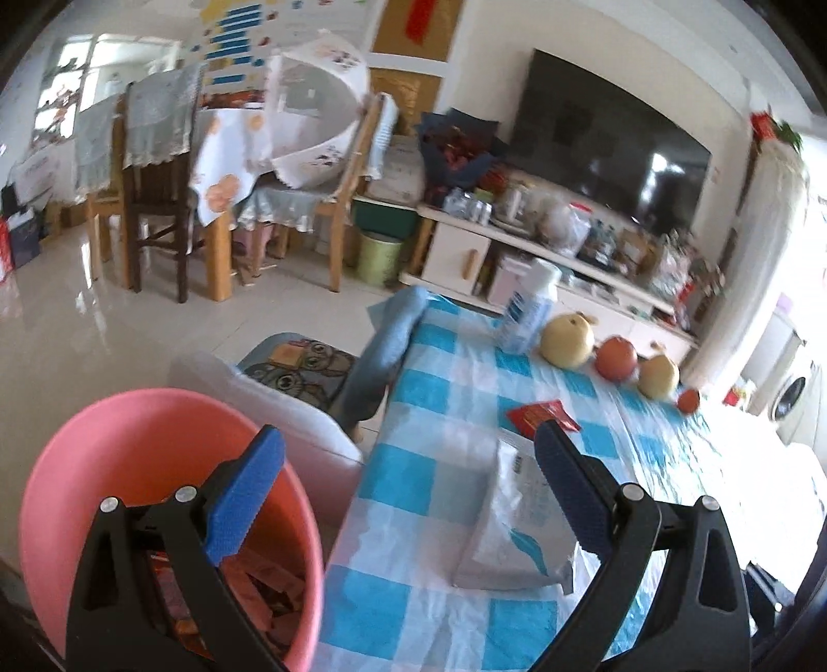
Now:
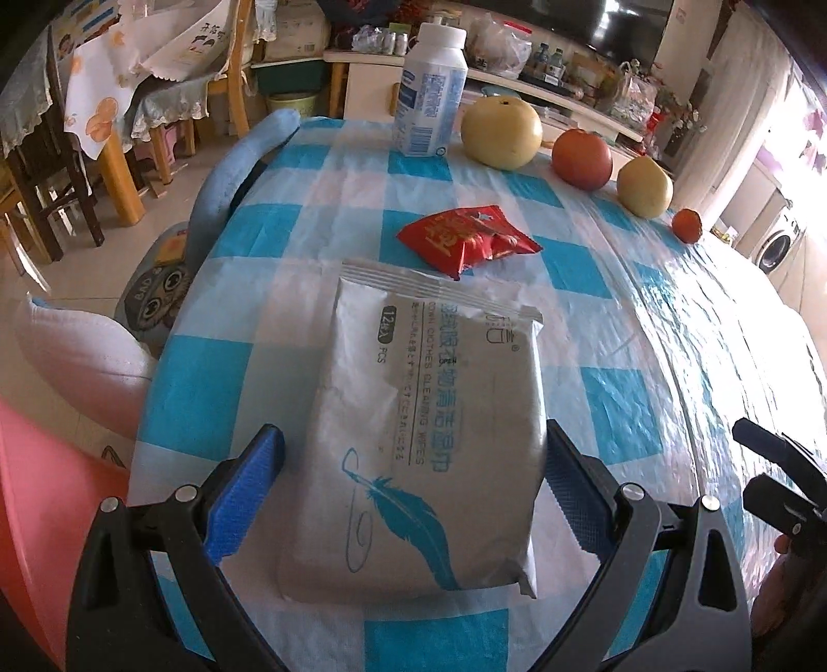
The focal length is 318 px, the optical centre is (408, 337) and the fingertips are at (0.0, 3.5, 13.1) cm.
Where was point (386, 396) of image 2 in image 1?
[517, 495]
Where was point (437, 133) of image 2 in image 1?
[528, 341]
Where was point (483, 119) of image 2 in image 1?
[557, 334]
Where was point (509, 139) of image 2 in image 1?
[571, 350]
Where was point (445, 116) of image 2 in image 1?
[536, 330]
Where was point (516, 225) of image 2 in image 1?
[569, 413]
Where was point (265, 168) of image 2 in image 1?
[414, 339]
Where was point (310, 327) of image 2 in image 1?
[466, 458]
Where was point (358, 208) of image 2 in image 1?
[483, 391]
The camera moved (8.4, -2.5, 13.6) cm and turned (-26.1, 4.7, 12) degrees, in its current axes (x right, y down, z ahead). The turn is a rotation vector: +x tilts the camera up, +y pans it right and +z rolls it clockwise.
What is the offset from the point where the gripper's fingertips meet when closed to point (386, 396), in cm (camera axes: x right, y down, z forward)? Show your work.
Match in image 1: (517, 495)
Lens distortion: too large to triangulate
Estimated depth ≈ 11.3 cm
Right of the camera = (x − centre x) × depth / focal length = (386 − 408) × 11.3 / 318 = -0.8 cm
Down from the camera = (y − centre y) × depth / focal length = (396 − 337) × 11.3 / 318 = 2.1 cm
From the fingertips = (right, down, depth) − fingertips = (-0.8, 2.1, 11.3) − (0.0, 3.5, 13.1) = (-0.8, -1.4, -1.8) cm
Would closing now pinch that exact spot? maybe
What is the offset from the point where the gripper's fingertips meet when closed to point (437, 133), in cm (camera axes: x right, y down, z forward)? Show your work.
Match in image 1: (528, 341)
Lens distortion: too large to triangulate
Estimated depth ≈ 24.5 cm
Right of the camera ≈ 2.7 cm
Down from the camera ≈ -18.6 cm
From the fingertips = (right, down, depth) − fingertips = (2.7, -18.6, 24.5) − (0.0, 3.5, 13.1) = (2.7, -22.1, 11.4) cm
Would closing now pinch that exact spot? no
